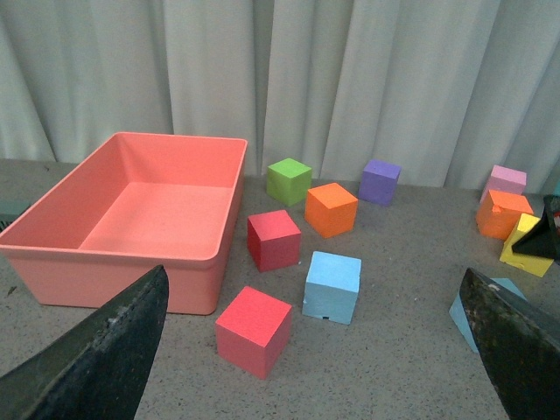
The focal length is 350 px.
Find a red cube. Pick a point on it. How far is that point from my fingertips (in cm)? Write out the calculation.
Where the fingertips would meet: at (314, 278), depth: about 10.2 cm
Red cube: at (254, 325), depth: about 35.3 cm
Forward = object depth - fingertip depth = 35.3 - 10.2 = 25.1 cm
Right of the fingertips: about -3.6 cm
Down from the fingertips: about 9.4 cm
Straight-line distance = sqrt(forward^2 + right^2 + down^2) = sqrt(25.1^2 + (-3.6)^2 + 9.4^2) = 27.0 cm
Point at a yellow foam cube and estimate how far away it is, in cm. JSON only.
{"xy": [531, 264], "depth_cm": 52.6}
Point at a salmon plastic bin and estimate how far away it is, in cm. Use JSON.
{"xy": [152, 200], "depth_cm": 64.5}
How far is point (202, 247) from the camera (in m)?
0.542
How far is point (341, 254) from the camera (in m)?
0.545
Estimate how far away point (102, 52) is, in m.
0.616
